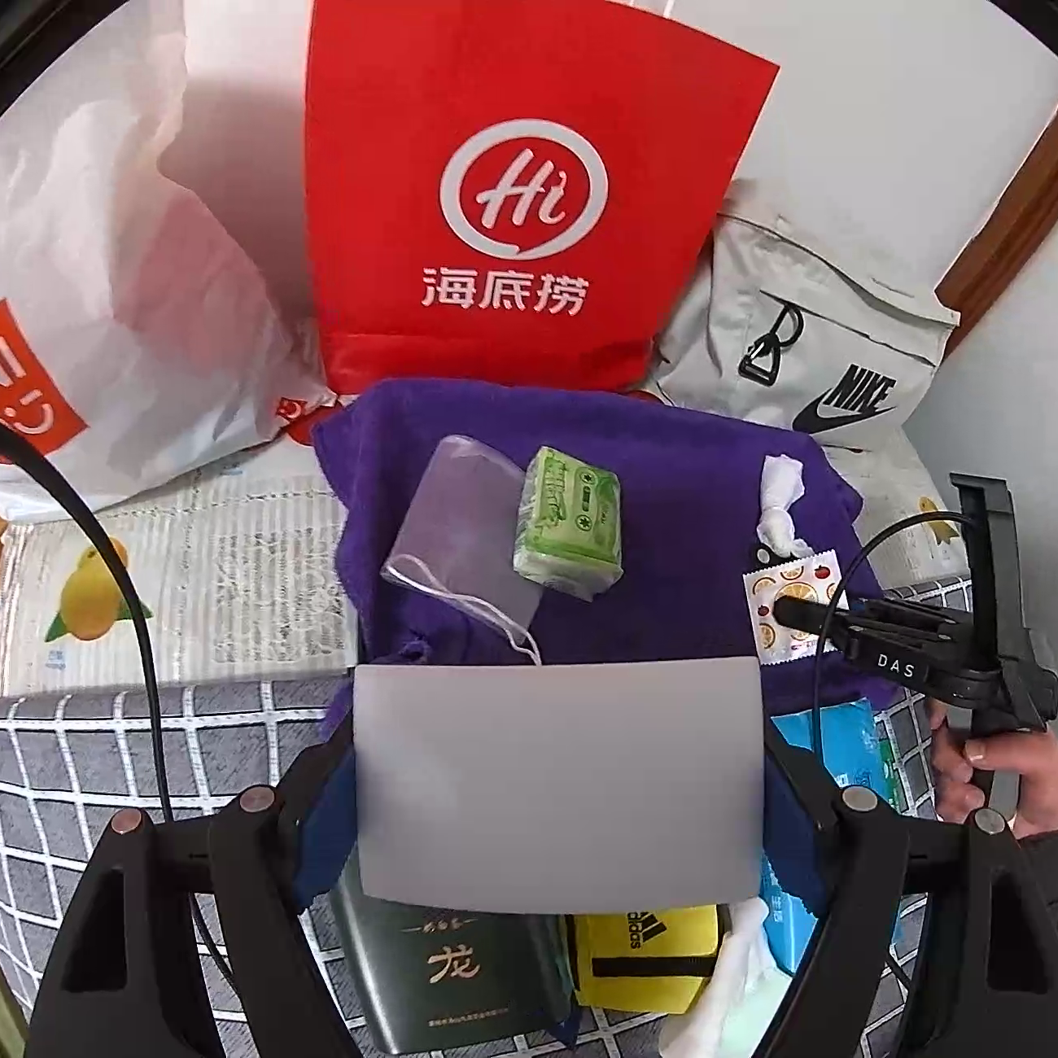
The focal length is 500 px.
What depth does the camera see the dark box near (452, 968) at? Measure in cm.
About 13.4 cm from the camera.
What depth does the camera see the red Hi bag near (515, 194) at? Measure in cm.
20.3 cm, roughly.
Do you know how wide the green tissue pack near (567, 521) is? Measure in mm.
About 58 mm across.
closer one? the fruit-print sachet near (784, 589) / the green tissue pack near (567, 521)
The green tissue pack is the nearer one.
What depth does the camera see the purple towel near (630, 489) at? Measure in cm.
It's roughly 32.4 cm from the lens.
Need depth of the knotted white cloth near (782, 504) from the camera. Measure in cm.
The depth is 33.7 cm.
